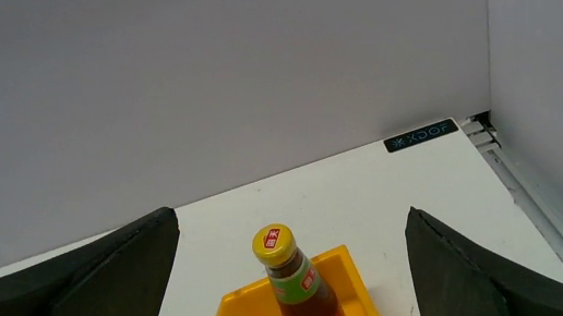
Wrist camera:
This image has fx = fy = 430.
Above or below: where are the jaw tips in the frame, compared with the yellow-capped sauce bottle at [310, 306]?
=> The jaw tips appear above the yellow-capped sauce bottle at [310, 306] in the frame.
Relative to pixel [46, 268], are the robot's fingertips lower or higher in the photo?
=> The robot's fingertips are higher in the photo.
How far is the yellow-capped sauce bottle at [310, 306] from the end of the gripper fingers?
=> I estimate 234mm.
